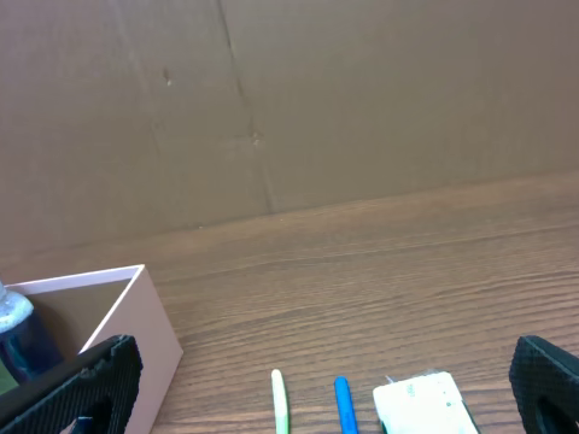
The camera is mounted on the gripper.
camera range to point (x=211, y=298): 46.8 cm
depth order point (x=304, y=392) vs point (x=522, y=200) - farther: point (x=522, y=200)
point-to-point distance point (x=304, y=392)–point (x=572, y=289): 26.7 cm
